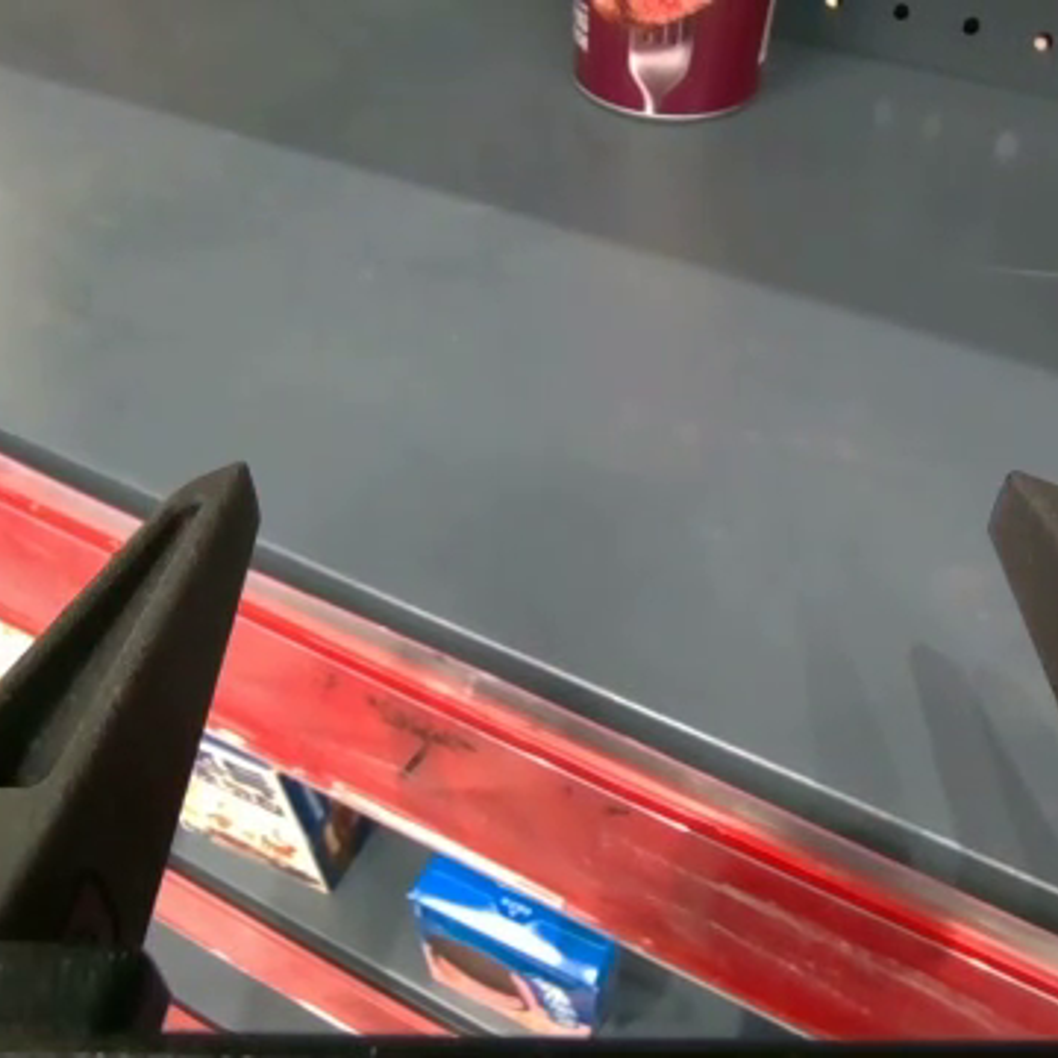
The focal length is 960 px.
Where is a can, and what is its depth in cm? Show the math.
Pixel: (668, 54)
Opposite edges: (577, 60), (762, 60)
Size in pixels = 762 - 577 = 185 px
Actual size ≈ 10.7 cm
Distance from the camera = focal length × actual size / size in pixels = 960 × 10.7 / 185 = 55.5 cm
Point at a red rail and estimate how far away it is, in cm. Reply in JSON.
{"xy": [871, 956], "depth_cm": 27.5}
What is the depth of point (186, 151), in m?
0.519
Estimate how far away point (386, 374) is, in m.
0.397
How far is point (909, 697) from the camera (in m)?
0.297
